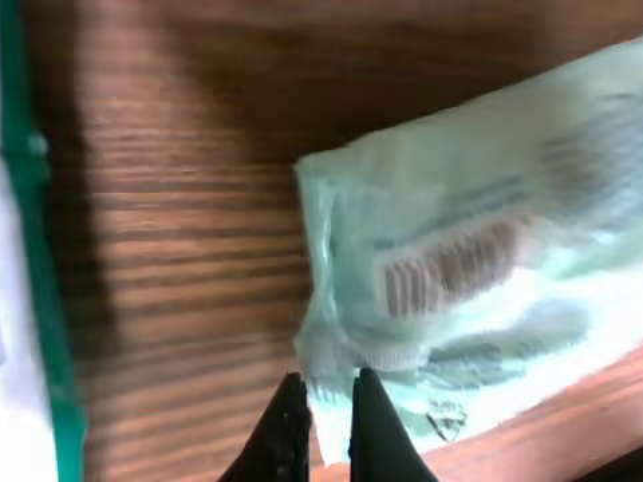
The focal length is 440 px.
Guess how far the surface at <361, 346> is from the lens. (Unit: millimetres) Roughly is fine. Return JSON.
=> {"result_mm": 93}
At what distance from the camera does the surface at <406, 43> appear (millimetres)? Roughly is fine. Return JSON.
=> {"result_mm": 78}
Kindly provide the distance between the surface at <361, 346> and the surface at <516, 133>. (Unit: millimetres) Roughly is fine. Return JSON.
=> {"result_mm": 56}
